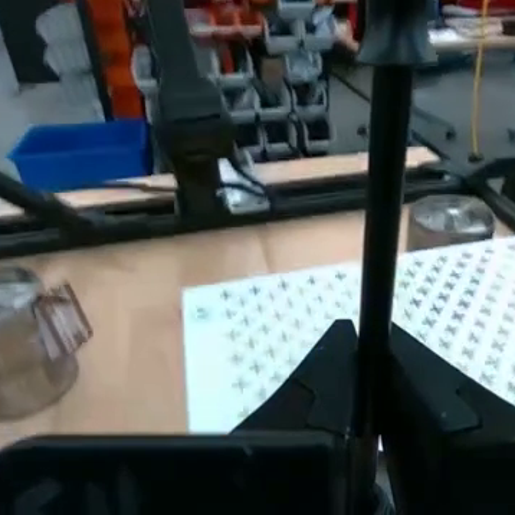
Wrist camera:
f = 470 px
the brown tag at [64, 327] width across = 3 cm
